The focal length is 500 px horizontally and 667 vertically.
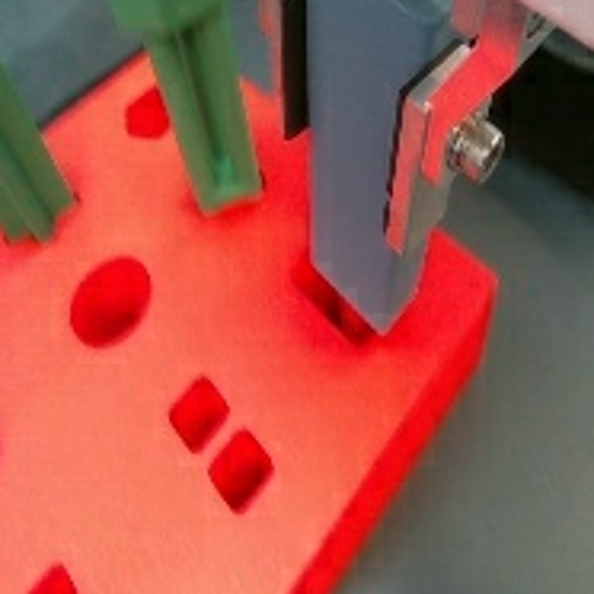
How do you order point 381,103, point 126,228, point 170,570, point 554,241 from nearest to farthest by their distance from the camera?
1. point 381,103
2. point 170,570
3. point 126,228
4. point 554,241

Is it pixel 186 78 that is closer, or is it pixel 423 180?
pixel 423 180

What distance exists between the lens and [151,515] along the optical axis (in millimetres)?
178

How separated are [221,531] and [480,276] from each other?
0.404ft

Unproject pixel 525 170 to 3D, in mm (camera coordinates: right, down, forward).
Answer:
(135, -56, 287)

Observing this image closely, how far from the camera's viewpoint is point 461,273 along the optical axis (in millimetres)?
203

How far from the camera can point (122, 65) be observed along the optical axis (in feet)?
1.246

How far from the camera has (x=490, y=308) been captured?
8.16 inches

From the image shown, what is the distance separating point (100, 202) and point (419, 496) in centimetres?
18.4

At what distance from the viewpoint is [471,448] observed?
22.2 cm

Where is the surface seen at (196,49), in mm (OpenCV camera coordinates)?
(-39, -72, 193)

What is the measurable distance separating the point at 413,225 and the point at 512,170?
0.177 m

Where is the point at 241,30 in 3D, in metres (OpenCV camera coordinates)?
(-0.044, -0.158, 0.391)

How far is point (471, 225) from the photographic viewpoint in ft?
0.904

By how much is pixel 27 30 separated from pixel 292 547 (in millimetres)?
335

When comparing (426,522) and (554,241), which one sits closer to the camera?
(426,522)

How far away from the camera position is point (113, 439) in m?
0.193

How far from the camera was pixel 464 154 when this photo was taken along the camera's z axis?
11.7cm

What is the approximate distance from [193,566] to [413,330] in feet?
0.331

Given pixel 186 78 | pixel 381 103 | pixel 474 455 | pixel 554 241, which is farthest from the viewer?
pixel 554 241

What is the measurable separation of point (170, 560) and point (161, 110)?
0.199m

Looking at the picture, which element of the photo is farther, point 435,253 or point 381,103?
point 435,253

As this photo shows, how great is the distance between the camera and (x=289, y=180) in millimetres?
240
